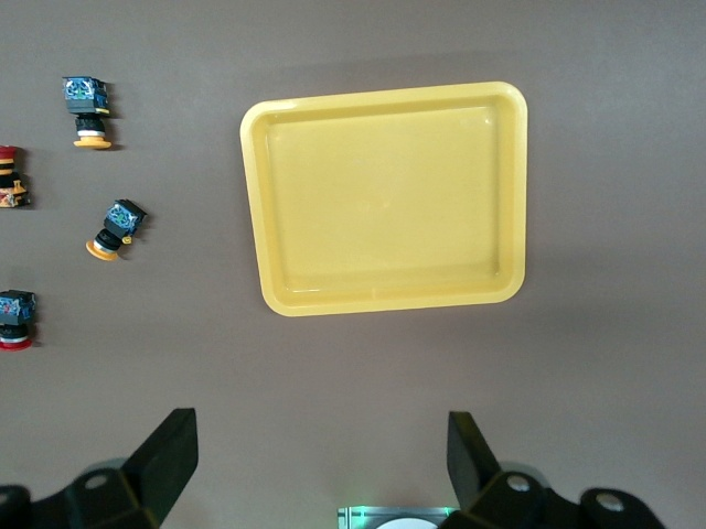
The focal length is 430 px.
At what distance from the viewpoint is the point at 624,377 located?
0.59 meters

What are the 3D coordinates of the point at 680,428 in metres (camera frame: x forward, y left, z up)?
(0.608, -0.466, -0.233)

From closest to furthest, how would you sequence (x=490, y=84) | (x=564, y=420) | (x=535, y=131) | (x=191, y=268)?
(x=490, y=84) → (x=535, y=131) → (x=191, y=268) → (x=564, y=420)

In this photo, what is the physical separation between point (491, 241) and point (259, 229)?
11.60 inches

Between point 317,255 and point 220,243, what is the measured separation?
12.9 centimetres

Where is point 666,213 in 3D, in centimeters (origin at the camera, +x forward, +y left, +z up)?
(53.4, -39.3, 6.7)

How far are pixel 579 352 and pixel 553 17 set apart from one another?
0.42 m

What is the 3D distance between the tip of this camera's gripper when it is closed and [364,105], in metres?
0.41

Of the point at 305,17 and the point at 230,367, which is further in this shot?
the point at 230,367

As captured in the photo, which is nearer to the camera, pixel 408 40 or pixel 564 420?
pixel 408 40

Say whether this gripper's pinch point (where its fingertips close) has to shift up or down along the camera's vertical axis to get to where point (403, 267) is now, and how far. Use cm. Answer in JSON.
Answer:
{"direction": "up", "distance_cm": 5.8}

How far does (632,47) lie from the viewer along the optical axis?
0.49 m

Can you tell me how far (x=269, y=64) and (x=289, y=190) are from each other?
0.15 metres

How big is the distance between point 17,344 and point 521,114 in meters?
0.71

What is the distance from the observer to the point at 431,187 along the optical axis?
533mm

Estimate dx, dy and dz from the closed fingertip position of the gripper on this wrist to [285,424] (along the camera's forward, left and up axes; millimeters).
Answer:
(462, 93, -174)

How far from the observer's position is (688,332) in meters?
0.57

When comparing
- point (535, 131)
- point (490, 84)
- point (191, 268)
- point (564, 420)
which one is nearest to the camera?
point (490, 84)

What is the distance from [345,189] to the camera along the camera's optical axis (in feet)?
1.76

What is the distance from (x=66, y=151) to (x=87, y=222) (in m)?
0.09

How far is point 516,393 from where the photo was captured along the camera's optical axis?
602mm

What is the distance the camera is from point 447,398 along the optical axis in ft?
1.99

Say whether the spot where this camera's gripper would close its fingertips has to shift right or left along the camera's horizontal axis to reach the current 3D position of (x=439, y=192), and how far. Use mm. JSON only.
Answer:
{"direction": "right", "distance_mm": 116}

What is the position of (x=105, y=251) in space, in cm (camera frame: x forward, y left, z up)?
(53.7, 31.7, 1.8)

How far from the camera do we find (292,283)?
1.871 feet

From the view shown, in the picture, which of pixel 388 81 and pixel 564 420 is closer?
pixel 388 81

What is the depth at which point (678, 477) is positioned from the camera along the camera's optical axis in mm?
628
